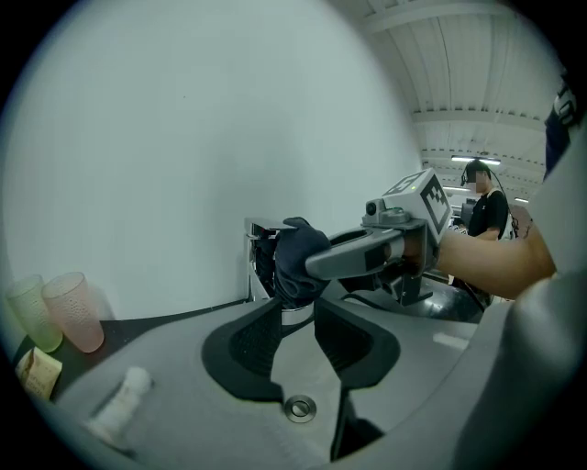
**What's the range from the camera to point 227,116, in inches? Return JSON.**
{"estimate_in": 7.3}

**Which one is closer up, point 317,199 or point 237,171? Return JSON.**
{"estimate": "point 237,171"}

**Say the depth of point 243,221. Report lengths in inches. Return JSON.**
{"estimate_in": 9.8}

